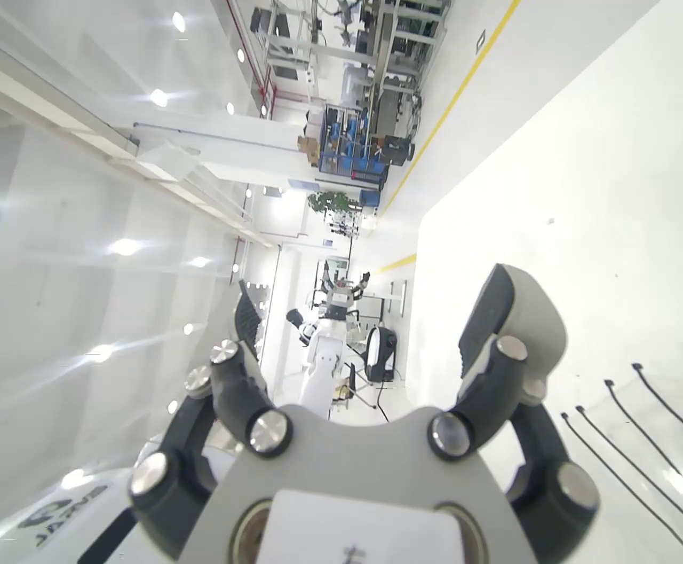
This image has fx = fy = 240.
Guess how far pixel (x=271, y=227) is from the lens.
~689.4 centimetres
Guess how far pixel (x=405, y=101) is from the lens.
~397.1 centimetres
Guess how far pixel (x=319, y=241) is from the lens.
~694.5 centimetres
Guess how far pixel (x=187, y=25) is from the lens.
~453.0 centimetres
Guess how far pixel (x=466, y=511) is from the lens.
~4.7 centimetres
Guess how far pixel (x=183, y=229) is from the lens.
~530.1 centimetres
